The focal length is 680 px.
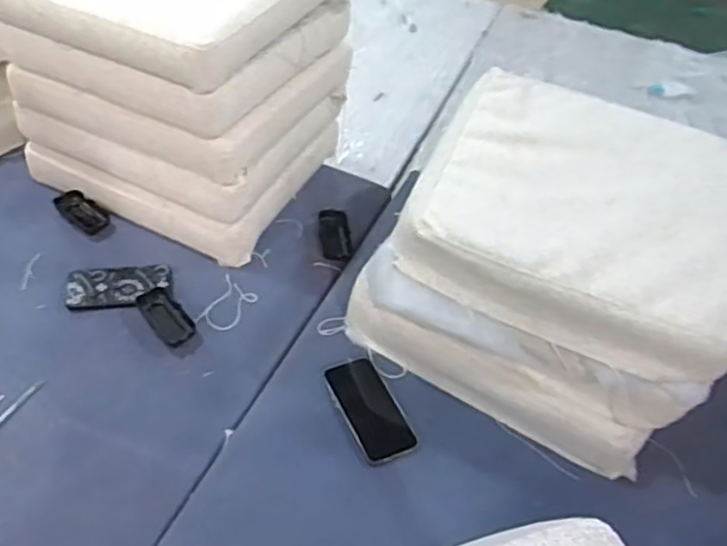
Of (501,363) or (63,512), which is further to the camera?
(501,363)

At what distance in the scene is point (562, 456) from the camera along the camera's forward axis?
93.3cm

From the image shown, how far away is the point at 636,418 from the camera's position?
88.9cm

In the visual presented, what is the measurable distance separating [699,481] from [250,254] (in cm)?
75.2

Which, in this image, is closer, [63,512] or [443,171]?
[63,512]

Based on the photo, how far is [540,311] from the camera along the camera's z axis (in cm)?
86.9

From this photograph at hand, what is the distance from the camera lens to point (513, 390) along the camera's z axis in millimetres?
933

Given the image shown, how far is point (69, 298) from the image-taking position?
1.044 metres

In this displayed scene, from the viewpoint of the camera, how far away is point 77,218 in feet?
3.841

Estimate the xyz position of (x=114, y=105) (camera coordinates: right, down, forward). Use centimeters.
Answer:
(-38.8, -26.0, 102.9)

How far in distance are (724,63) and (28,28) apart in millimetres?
2280

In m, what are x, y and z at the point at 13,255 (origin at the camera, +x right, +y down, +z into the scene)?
(-0.597, -0.030, 1.105)

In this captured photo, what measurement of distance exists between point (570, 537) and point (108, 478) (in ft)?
2.098

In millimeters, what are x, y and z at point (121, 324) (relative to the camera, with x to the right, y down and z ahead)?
(-377, 80, 1021)

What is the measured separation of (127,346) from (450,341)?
1.567 feet

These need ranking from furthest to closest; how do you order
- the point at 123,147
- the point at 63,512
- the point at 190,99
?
the point at 123,147, the point at 190,99, the point at 63,512

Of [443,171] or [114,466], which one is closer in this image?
[114,466]

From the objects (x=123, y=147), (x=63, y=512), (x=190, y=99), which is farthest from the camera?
(x=123, y=147)

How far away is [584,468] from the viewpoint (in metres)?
0.920

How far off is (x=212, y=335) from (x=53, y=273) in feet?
0.979

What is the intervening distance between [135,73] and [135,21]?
7.2 cm

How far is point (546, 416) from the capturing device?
0.921 m

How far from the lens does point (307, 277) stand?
1.148m
